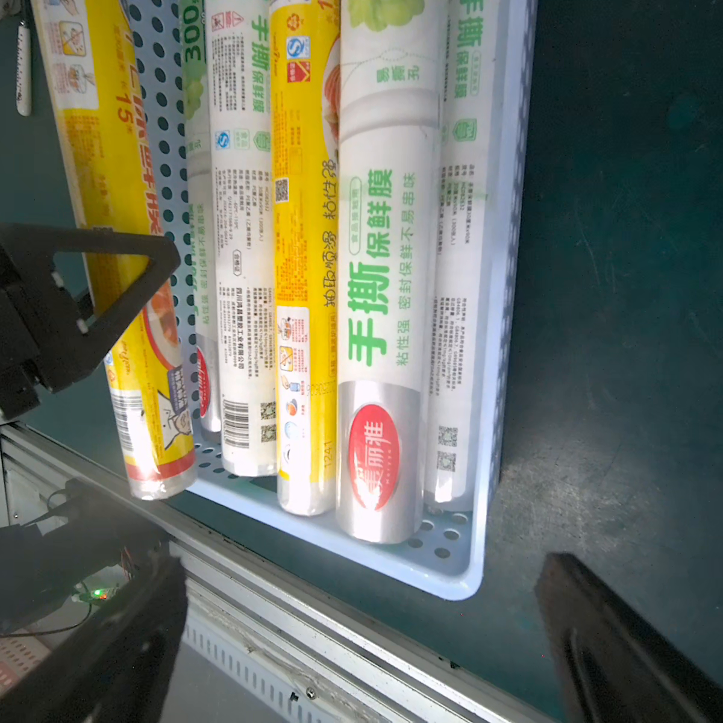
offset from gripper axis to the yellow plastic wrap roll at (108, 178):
Left: 12 cm and up: 7 cm.
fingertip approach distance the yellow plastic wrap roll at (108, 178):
14 cm.
